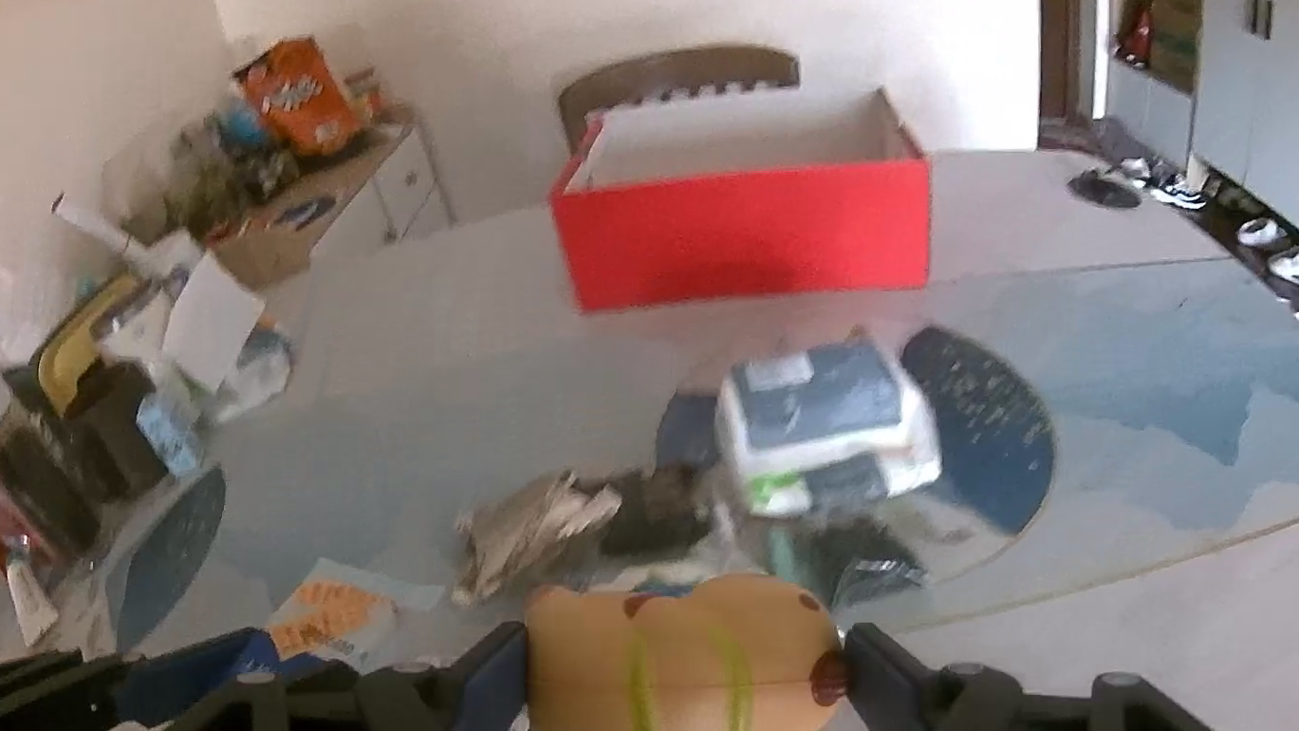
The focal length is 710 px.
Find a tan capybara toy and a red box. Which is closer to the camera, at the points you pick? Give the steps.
Tan capybara toy: at (695, 689), depth ≈ 12.3 cm
Red box: at (747, 192), depth ≈ 47.0 cm
Comparison: 12.3 < 47.0
Closer: tan capybara toy
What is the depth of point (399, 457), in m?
0.469
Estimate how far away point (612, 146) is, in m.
0.647
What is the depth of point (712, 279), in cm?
53.0
